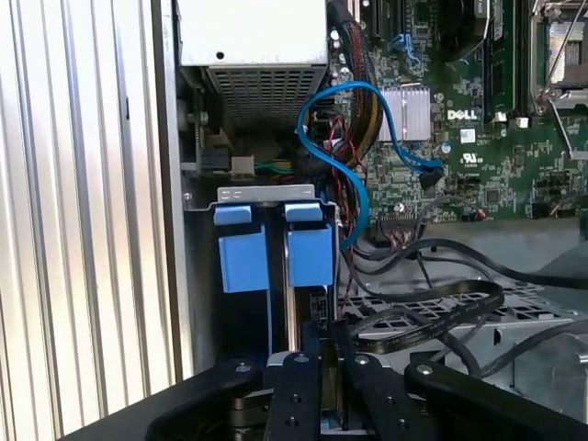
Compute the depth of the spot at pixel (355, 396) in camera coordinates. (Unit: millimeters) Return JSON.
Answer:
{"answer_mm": 92}
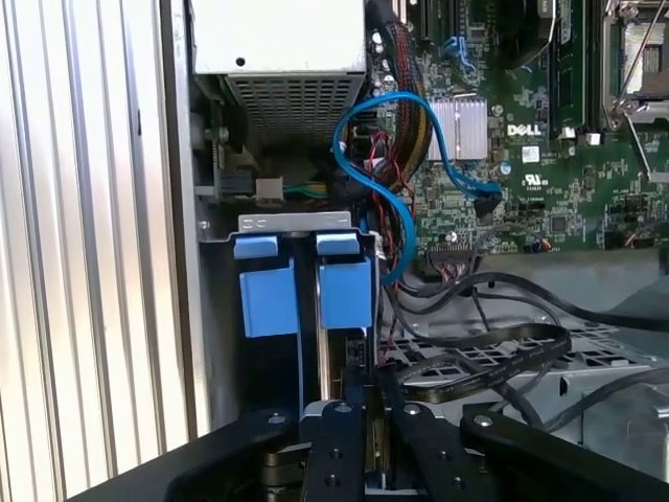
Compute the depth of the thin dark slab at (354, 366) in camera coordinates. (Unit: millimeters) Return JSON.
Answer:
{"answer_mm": 172}
